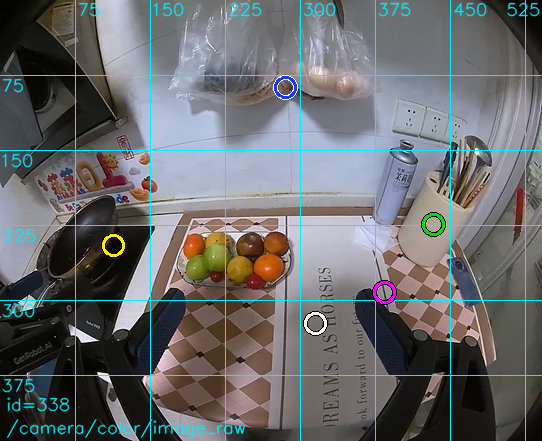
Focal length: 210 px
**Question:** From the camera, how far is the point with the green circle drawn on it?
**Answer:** 35.7 cm.

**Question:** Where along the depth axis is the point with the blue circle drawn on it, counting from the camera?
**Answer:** 35.0 cm.

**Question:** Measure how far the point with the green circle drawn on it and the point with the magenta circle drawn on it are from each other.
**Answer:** 19.2 cm.

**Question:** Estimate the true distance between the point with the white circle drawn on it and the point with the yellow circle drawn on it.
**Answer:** 54.8 cm.

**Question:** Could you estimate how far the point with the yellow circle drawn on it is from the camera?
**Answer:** 45.7 cm.

